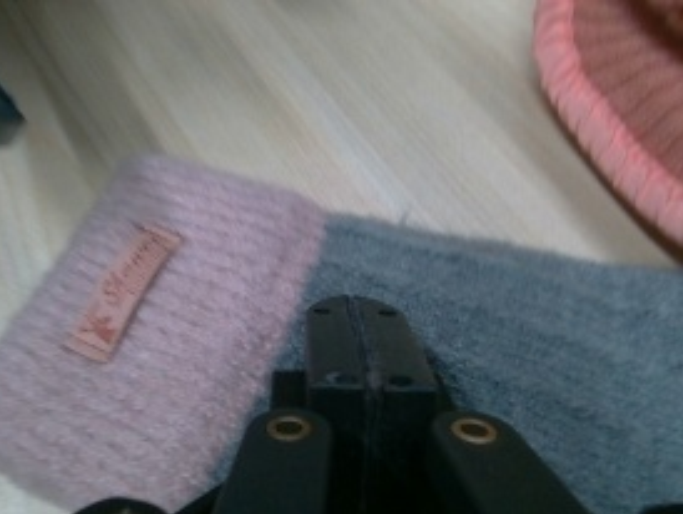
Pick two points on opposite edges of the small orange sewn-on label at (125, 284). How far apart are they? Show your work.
Physical size ≈ 3.6 cm
Opposite edges: (83, 354), (160, 229)
Apparent size = √((160 − 83)² + (354 − 229)²) = 147 px
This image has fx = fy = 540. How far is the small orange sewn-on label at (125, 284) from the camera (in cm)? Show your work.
Distance = focal length × physical size / apparent size = 540 × 3.6 / 147 = 13.2 cm
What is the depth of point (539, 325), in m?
0.111
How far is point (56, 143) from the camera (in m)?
0.154
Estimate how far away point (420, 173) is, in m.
0.139
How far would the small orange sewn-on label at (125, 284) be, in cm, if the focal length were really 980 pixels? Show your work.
Distance = focal length × physical size / apparent size = 980 × 3.6 / 147 = 24.0 cm
